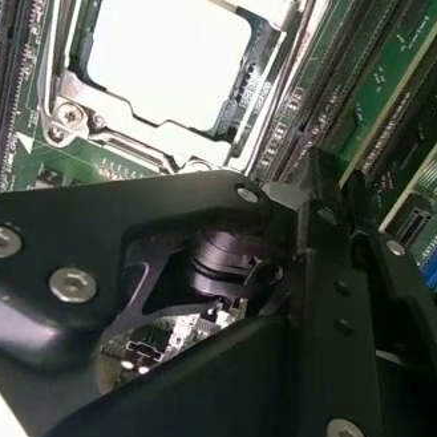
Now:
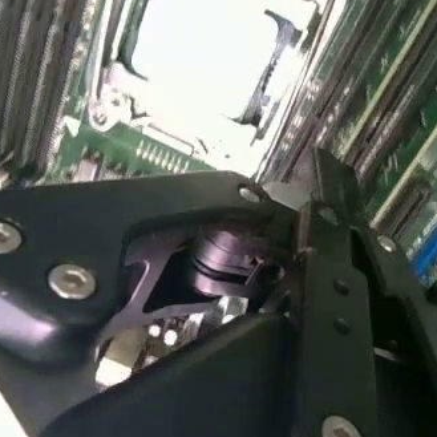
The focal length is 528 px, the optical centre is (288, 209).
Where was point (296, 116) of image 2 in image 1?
[276, 129]
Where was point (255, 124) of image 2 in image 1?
[230, 139]
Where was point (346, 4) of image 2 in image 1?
[329, 1]
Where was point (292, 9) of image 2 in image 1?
[268, 7]
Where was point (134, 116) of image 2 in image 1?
[93, 131]
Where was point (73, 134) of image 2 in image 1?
[27, 152]
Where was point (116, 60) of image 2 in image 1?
[69, 68]
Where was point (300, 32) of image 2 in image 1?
[278, 33]
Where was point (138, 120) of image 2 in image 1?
[98, 135]
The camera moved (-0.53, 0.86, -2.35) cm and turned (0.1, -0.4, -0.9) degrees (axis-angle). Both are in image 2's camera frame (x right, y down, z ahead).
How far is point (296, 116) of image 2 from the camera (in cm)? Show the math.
In image 1: (276, 129)
Lens distortion: small
Without the rotation = (276, 129) rotated by (-0.1, 0.4, 0.9) degrees = (281, 130)
Shift in x = 281 − 296 = -15 px
Pixels from centre = 281 − 288 = -7 px
Depth = (focal length × move right − pixels from centre × move ahead) / shift = (528 × (-0.53) − (-7) × (-2.35)) / (-15) = (-279.84 − 16.45) / (-15) = -296.29 / (-15) = 19.8 cm
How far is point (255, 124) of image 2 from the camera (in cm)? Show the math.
In image 1: (230, 139)
Lens distortion: small
Without the rotation = (230, 139) rotated by (-0.1, 0.4, 0.9) degrees = (235, 139)
Shift in x = 235 − 255 = -20 px
Pixels from centre = 235 − 288 = -53 px
Depth = (focal length × move right − pixels from centre × move ahead) / shift = (528 × (-0.53) − (-53) × (-2.35)) / (-20) = (-279.84 − 124.55) / (-20) = -404.39 / (-20) = 20.2 cm
